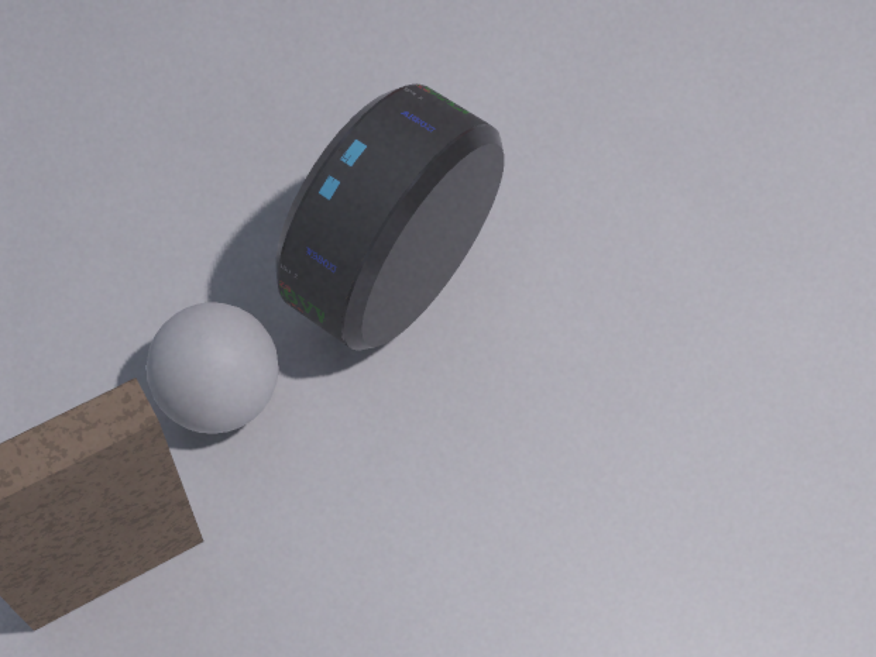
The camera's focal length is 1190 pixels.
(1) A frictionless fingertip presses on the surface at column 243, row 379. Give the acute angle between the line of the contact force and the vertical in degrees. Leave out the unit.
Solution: 50
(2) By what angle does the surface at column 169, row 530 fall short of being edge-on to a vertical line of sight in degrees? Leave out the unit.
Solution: 0
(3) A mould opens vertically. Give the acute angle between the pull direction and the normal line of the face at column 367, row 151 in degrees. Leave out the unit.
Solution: 12
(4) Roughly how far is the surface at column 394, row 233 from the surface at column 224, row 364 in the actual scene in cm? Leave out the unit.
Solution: 6.8
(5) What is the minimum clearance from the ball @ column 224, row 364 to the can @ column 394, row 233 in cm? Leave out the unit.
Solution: 1.0
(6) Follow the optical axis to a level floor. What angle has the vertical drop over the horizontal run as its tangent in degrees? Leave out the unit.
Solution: 62
